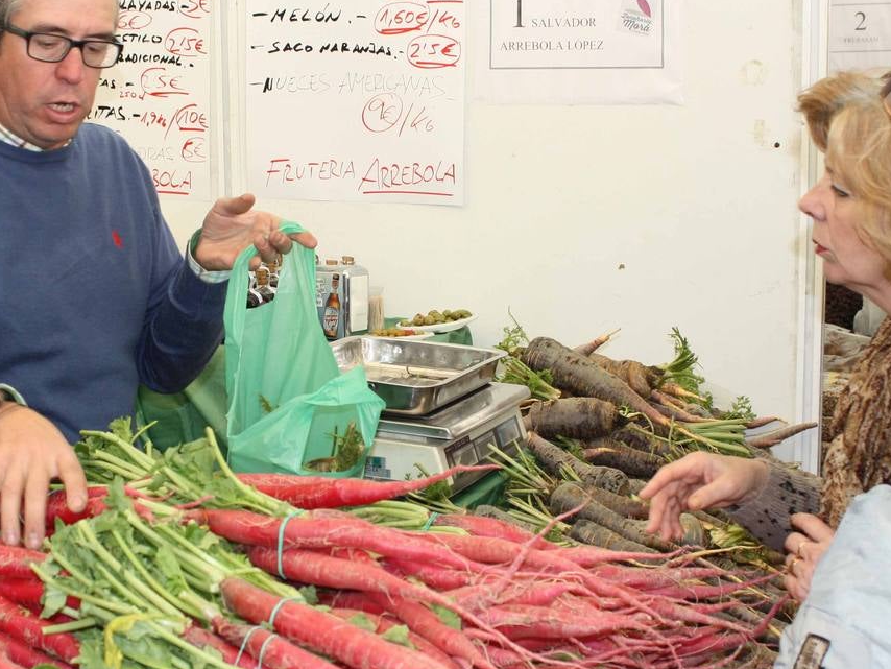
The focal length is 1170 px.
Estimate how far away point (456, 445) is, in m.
2.559
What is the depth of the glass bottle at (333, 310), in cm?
362.3
